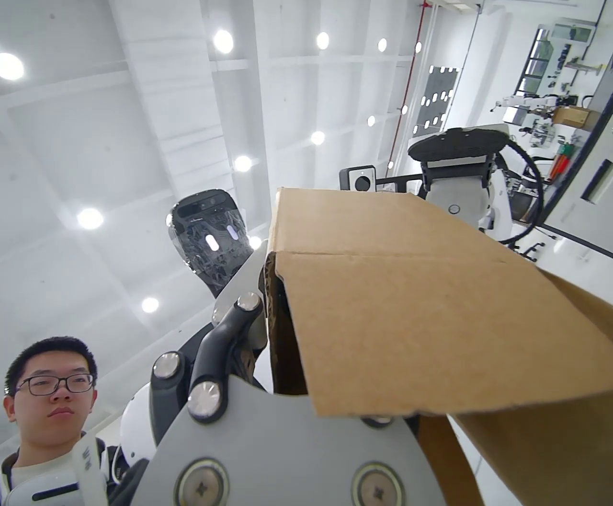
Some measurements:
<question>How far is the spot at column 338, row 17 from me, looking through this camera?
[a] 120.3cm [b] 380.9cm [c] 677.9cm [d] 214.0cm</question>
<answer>b</answer>
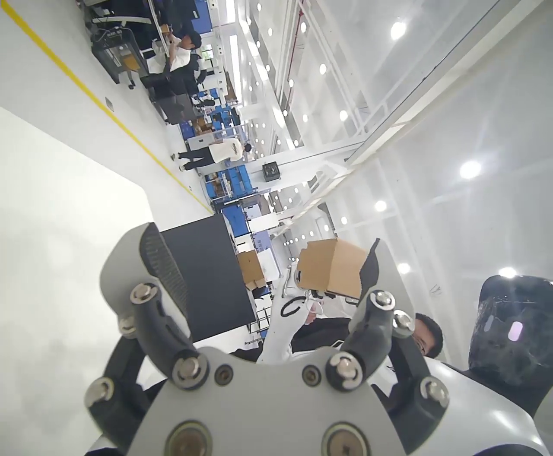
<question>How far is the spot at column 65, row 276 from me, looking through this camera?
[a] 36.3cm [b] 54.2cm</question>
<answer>a</answer>
